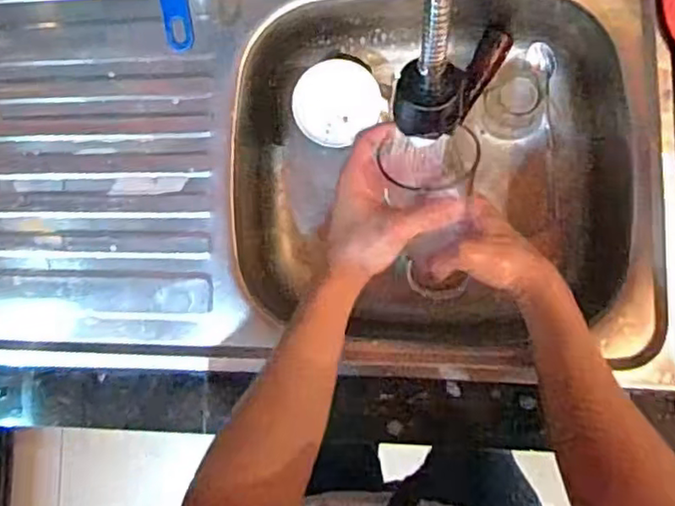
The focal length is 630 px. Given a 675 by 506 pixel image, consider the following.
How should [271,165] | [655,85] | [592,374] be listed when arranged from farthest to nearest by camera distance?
[271,165], [655,85], [592,374]

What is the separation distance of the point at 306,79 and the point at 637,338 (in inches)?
15.90

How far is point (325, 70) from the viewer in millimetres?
679

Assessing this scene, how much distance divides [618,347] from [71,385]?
51.9 cm

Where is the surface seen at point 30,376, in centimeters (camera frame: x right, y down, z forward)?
(-31.4, 12.5, 64.4)

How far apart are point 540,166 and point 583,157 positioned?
44 millimetres

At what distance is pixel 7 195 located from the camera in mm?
633

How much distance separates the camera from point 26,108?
0.640 metres

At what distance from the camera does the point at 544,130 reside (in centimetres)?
70.6

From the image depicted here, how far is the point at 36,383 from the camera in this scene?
0.642 m

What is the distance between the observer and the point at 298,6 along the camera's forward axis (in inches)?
24.58

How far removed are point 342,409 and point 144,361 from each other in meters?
0.201

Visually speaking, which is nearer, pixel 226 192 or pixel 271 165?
pixel 226 192

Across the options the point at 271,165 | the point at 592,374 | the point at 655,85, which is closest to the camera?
the point at 592,374

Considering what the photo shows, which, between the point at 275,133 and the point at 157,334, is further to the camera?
the point at 275,133

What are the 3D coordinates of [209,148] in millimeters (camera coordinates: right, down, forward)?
(-131, -106, 629)

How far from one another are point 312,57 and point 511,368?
400mm

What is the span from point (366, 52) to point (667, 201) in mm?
347

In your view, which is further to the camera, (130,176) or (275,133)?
(275,133)

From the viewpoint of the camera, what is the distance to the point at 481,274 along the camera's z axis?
0.544 m

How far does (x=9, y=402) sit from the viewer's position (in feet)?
2.140

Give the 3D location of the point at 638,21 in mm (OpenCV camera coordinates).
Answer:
(272, -211, 578)

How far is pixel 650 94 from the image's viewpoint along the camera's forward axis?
0.581 meters
